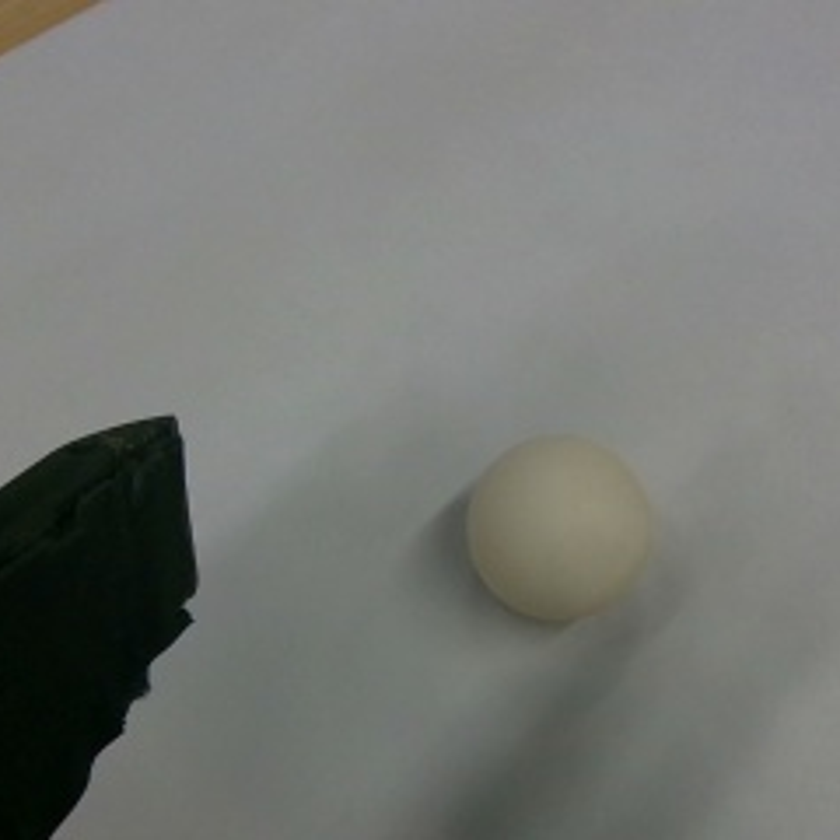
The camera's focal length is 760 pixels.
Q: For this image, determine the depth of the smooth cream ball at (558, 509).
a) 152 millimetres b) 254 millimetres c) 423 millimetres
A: a)
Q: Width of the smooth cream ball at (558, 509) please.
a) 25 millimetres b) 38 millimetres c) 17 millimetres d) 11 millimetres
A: b)
